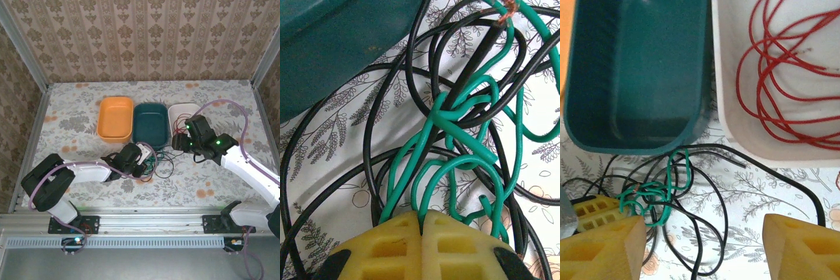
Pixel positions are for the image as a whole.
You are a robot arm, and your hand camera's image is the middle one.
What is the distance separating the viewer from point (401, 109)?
4.68 inches

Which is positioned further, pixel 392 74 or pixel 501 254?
pixel 392 74

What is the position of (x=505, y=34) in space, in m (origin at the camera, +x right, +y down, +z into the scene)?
(0.050, -0.063, 0.134)

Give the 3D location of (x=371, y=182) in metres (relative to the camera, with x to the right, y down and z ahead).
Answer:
(-0.021, 0.018, 0.096)

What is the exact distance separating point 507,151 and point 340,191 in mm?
86

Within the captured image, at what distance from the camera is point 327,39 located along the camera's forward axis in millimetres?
68

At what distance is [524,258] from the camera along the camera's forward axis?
108mm

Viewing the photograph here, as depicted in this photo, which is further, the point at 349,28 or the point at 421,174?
the point at 421,174

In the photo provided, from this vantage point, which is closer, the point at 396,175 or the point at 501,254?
the point at 501,254

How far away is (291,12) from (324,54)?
22 millimetres

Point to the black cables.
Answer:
(481, 56)

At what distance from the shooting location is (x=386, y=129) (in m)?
0.116

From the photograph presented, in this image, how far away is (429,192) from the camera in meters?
0.084

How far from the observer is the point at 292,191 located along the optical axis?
10.6 centimetres

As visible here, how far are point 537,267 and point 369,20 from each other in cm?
12.9

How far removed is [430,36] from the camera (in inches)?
5.09

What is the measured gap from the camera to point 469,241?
69 mm

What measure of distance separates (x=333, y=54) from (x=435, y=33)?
66 mm
